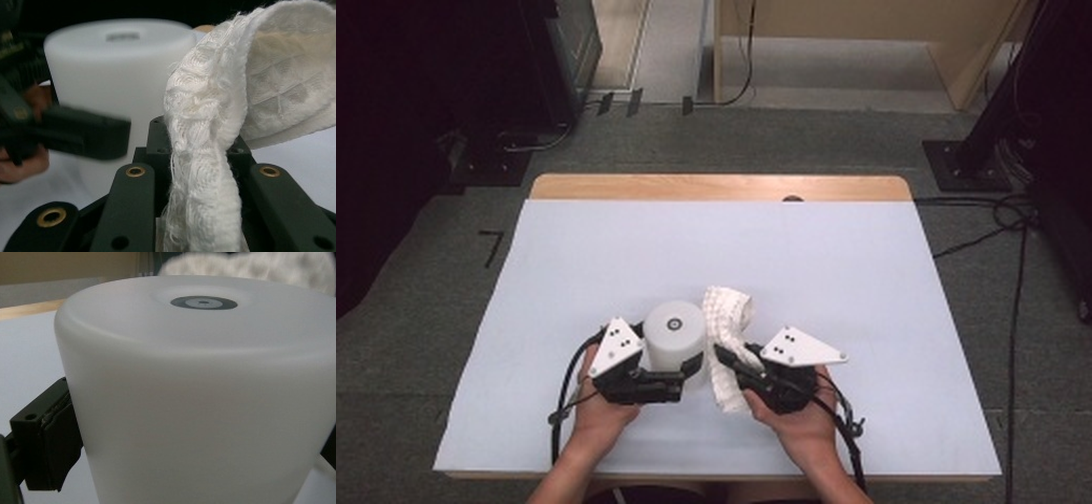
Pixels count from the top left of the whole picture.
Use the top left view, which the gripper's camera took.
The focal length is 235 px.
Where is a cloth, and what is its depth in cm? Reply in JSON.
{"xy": [243, 107], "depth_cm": 7.9}
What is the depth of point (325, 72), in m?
0.106
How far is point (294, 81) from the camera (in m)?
0.112
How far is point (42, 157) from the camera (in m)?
0.181
